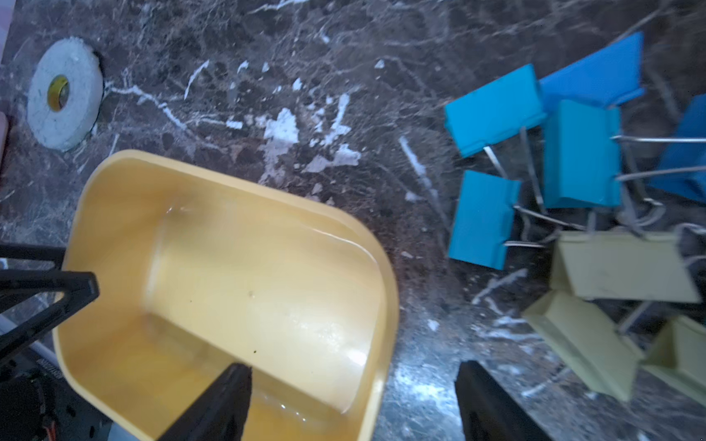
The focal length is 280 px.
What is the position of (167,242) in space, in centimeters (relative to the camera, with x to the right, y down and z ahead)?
(-17.1, 1.9, 25.3)

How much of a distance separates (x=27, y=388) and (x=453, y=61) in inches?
19.41

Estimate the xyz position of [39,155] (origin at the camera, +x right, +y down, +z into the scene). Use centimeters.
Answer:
(-38.4, -7.4, 33.3)

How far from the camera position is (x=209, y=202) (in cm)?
24.8

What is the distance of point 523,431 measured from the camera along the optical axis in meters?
0.065

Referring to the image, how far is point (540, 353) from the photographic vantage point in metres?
0.173

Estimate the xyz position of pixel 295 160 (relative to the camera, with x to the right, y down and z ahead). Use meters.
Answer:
(-0.048, -0.046, 0.231)

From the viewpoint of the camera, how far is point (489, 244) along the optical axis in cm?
16.8

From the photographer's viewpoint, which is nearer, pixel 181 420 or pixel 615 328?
pixel 181 420

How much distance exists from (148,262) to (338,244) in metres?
0.178

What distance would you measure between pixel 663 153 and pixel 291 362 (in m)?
0.271

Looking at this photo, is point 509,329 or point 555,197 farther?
point 509,329

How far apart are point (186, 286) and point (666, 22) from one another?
38.1 cm

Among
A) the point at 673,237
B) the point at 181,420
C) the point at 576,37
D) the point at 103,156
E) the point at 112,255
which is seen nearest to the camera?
the point at 181,420

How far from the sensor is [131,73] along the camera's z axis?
0.296 meters

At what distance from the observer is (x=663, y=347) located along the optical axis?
0.487 feet

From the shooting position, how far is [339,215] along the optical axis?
0.147 m

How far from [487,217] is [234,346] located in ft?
0.703

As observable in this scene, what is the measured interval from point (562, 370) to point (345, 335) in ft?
0.446

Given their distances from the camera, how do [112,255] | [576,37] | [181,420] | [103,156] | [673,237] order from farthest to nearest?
[103,156]
[112,255]
[576,37]
[673,237]
[181,420]

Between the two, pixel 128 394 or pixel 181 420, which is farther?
pixel 128 394

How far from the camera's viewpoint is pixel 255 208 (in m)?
0.234

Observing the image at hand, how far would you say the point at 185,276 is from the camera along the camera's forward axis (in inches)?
9.84
